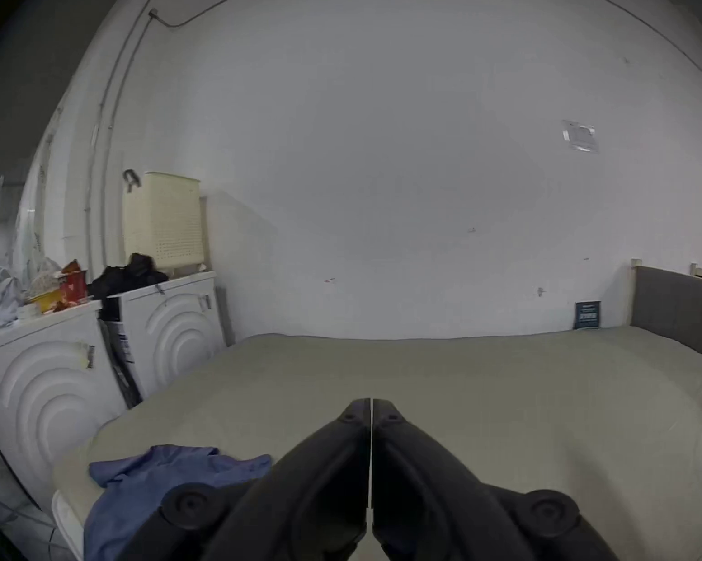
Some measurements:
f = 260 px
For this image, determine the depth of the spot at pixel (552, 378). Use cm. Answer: ~56.4 centimeters.
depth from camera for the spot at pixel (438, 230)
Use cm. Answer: ~104.1 centimeters.
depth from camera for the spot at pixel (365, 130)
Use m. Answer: ~1.052 meters.
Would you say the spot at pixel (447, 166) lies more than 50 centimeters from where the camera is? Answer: Yes.
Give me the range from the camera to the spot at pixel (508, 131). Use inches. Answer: ~35.5 inches.
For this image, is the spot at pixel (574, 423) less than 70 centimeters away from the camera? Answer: Yes.
